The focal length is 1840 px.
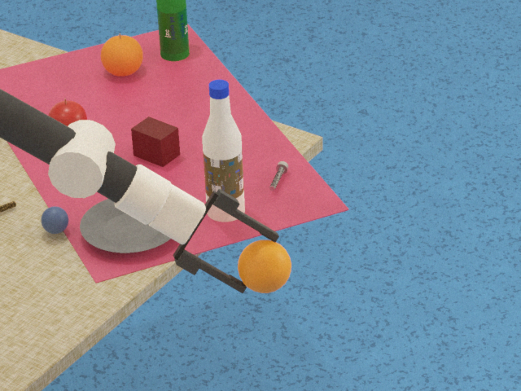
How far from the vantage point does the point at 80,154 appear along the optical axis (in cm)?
243.8

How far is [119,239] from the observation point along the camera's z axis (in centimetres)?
283.3

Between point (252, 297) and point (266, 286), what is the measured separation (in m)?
1.306

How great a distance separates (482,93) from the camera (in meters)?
4.472

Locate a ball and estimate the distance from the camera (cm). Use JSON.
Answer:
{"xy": [54, 220], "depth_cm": 282.9}

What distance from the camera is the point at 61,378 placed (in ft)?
11.949

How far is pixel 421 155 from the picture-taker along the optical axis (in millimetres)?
4257

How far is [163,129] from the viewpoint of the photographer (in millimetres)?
2999

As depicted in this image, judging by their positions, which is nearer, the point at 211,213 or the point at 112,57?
the point at 211,213

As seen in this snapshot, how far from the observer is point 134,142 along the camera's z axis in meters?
3.015

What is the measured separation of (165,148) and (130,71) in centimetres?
28.0

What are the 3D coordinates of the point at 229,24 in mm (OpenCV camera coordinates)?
(-80, -444, 4798)

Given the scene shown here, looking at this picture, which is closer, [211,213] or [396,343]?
[211,213]

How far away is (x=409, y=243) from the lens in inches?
156.46

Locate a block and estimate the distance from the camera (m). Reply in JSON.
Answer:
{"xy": [155, 142], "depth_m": 2.981}

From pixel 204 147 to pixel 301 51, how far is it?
189.4cm

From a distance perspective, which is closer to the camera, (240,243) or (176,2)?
(176,2)

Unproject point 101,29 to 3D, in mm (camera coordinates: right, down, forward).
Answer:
(-415, -432, 4801)

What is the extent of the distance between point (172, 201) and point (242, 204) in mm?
380
